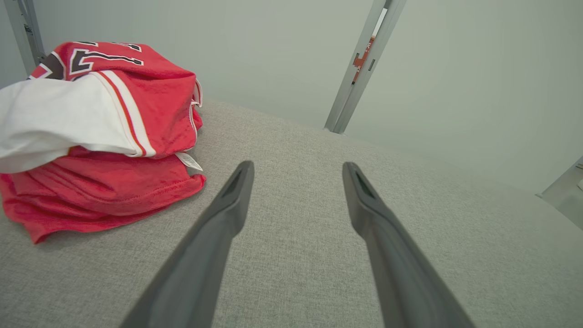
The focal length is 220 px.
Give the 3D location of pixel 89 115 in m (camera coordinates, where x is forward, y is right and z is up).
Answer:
(0.169, -0.162, 0.032)

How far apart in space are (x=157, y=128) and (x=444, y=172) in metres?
0.526

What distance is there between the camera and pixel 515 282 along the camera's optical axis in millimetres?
263

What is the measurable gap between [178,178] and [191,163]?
0.024 m

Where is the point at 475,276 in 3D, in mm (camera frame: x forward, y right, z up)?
(252, 214, -143)

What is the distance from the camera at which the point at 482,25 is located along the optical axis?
0.610m

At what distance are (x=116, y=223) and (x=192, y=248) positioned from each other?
182 mm

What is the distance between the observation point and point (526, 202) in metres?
0.479

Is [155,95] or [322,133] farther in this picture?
[322,133]

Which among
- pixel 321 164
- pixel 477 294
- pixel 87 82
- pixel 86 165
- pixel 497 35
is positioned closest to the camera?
pixel 86 165

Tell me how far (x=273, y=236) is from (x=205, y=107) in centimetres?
29.1

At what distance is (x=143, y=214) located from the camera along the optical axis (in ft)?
0.666

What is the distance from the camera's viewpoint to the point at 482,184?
0.482 metres

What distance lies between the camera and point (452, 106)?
0.740 m

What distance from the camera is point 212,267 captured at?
63 mm

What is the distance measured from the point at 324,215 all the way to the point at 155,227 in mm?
175

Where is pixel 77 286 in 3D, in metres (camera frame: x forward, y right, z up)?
(0.151, -0.158, -0.096)

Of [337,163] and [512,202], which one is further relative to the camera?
[512,202]

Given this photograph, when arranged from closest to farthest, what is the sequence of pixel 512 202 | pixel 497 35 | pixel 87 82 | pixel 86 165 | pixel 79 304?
pixel 79 304
pixel 86 165
pixel 87 82
pixel 512 202
pixel 497 35

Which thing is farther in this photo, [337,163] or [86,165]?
[337,163]

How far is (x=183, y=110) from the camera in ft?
0.771

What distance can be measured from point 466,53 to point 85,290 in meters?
0.926

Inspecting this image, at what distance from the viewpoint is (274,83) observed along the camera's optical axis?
721 mm
